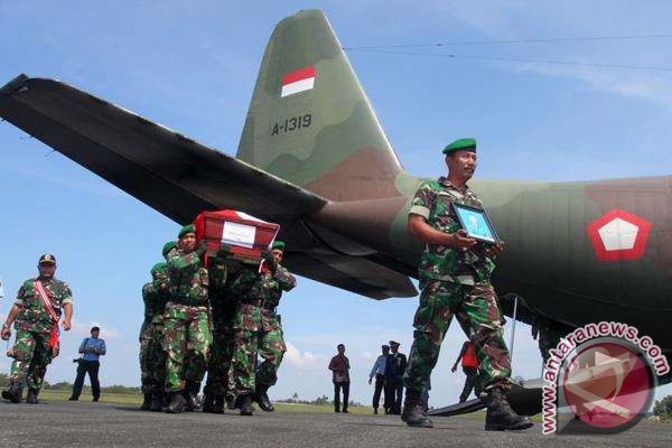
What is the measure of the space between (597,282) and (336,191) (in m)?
4.50

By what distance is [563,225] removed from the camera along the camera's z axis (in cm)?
849

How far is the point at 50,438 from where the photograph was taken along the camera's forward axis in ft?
11.0

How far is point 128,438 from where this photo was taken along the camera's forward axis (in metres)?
3.44

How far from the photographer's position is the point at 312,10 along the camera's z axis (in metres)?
13.0

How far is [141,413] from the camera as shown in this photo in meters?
6.59

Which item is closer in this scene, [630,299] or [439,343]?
[439,343]

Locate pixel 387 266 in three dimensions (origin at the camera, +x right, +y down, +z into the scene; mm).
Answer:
(734, 599, 10453)

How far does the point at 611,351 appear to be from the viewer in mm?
7277

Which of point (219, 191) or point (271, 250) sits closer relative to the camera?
point (271, 250)

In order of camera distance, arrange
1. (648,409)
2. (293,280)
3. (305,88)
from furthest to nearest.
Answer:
1. (305,88)
2. (293,280)
3. (648,409)

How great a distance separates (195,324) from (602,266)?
4.51 m

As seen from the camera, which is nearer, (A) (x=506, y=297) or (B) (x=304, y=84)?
(A) (x=506, y=297)

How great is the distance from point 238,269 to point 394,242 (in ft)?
10.2

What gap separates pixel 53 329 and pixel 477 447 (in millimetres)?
6280

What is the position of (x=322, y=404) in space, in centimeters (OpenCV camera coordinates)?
(-46, 603, 2469)

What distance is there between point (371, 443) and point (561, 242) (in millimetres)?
5594

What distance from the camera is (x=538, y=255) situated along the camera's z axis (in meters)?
8.59

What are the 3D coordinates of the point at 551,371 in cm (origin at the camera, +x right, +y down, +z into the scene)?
(210, 143, 717)

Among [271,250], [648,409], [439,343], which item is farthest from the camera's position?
[271,250]

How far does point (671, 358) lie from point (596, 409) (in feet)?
9.77

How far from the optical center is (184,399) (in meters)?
6.77

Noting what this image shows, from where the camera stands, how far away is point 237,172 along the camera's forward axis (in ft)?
30.5
